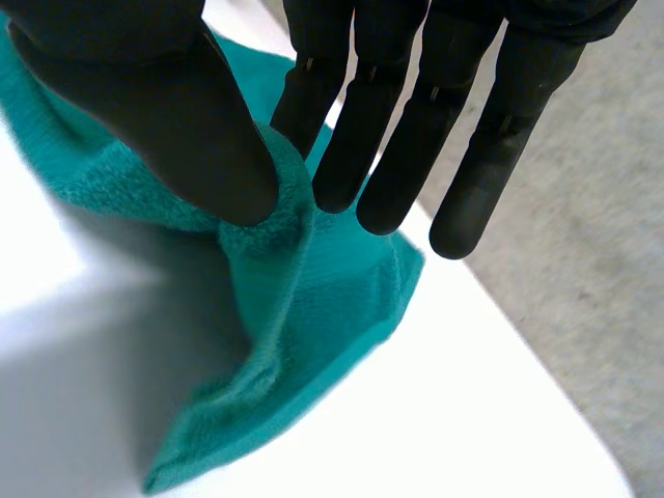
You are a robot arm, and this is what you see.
- Checking: how far is the point at (233,332) from the point at (485,340) in cm? Leave out the unit.
= 36.2
- If you measured straight from the point at (551,424) to the point at (637,173) with a ruler, what would you get in cm? Leave out the unit.
= 33.9
- What's the difference between how far the point at (485,340) is and how far the point at (116,348) is from the camera in cm? Leave out the unit.
= 31.3
- The point at (233,332) — depth in cm? Leave out the unit.
= 21.5
